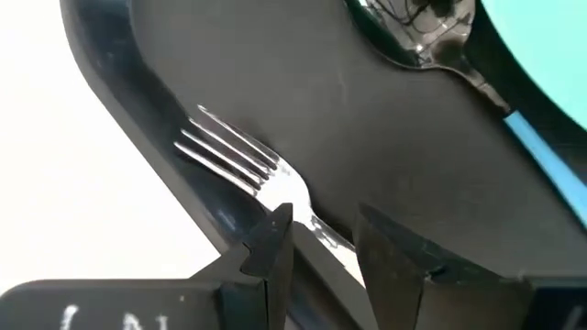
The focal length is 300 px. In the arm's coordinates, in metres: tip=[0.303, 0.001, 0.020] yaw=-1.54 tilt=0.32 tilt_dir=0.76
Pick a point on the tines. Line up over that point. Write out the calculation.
Tines: at (230, 151)
Spot straight below the gripper: (332, 200)
Error right in the image ≈ -0.051 m
Error up in the image ≈ 0.023 m
Image right, in the arm's axes = (cos(yaw), sin(yaw)) = (cos(-1.54), sin(-1.54)) = (0.031, -1.000)
Image up, in the arm's axes = (-sin(yaw), cos(yaw)) = (1.000, 0.031)
Move = error right * image right + error up * image up = -0.051 * (0.031, -1.000) + 0.023 * (1.000, 0.031) = (0.021, 0.052) m
Target = tip + move = (0.303, 0.001) + (0.021, 0.052) = (0.324, 0.053) m
Length of the move = sqrt(0.021^2 + 0.052^2) = 0.056 m
Lined up to begin with (within 0.02 m)? 0.056 >= 0.02, so no
